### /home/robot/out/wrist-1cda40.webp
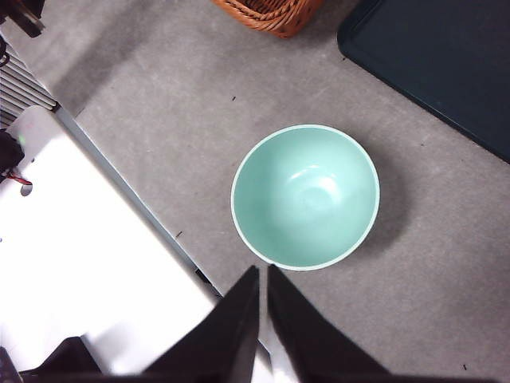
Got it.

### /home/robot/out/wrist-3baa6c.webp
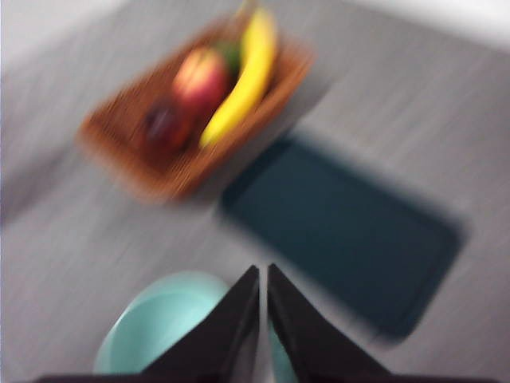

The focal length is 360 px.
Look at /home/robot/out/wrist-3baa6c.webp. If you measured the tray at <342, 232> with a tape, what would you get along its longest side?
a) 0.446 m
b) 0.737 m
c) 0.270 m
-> c
